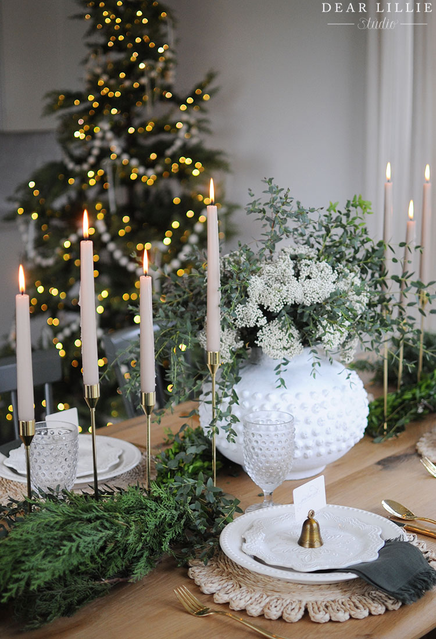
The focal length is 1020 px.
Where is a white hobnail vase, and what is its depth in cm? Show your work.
Position in the image: (308, 406)
Endpoints: (200, 398), (367, 416)
Apparent size = √((367 - 200)² + (416 - 398)²) = 168 px
Physical size ≈ 30.0 cm
Distance from the camera = focal length · physical size / apparent size = 1020 · 30.0 / 168 = 182.1 cm
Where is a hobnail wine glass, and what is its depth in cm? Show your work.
Position in the image: (268, 449)
Endpoints: (264, 507), (270, 410)
Apparent size = √((270 - 264)² + (507 - 410)²) = 97 px
Physical size ≈ 15.7 cm
Distance from the camera = focal length · physical size / apparent size = 1020 · 15.7 / 97 = 165.1 cm
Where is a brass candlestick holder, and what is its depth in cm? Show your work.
Position in the image: (212, 370)
Endpoints: (213, 351), (215, 485)
Apparent size = √((215 - 213)² + (485 - 351)²) = 134 px
Physical size ≈ 22.2 cm
Distance from the camera = focal length · physical size / apparent size = 1020 · 22.2 / 134 = 169.0 cm
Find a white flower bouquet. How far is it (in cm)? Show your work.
Position in the image: (281, 294)
Endpoints: (132, 371), (383, 248)
Apparent size = √((383 - 132)² + (371 - 248)²) = 280 px
Physical size ≈ 50.3 cm
Distance from the camera = focal length · physical size / apparent size = 1020 · 50.3 / 280 = 183.2 cm
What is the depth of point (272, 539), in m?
1.59
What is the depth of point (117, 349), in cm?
246.5
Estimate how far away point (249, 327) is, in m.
1.87
